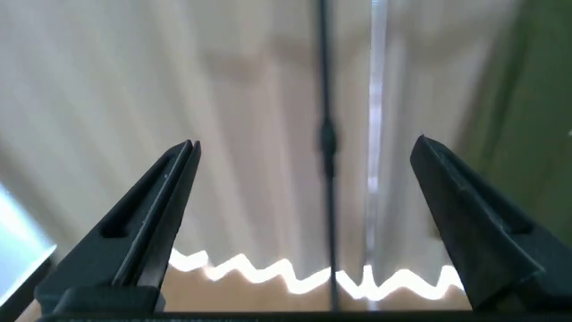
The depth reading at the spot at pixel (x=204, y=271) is 45 in.
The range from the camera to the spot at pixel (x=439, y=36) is 22 in.
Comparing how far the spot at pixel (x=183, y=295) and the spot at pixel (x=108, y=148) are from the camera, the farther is the spot at pixel (x=183, y=295).
